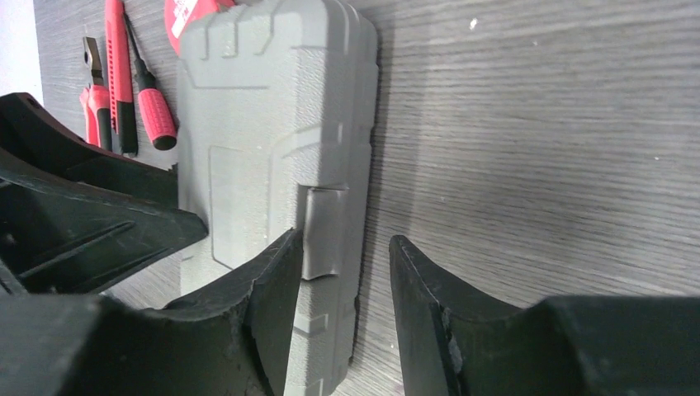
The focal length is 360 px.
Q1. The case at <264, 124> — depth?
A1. 15.9 cm, roughly.

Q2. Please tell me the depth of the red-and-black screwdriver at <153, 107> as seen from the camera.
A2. Approximately 29.8 cm.

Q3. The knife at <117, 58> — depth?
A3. Around 34.9 cm.

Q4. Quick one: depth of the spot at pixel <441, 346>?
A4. The spot at pixel <441, 346> sits about 6.0 cm away.

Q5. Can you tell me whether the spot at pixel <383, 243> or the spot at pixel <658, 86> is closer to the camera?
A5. The spot at pixel <658, 86> is closer to the camera.

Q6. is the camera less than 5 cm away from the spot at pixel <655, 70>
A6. Nope

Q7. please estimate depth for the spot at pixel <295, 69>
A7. That's 14.4 cm.

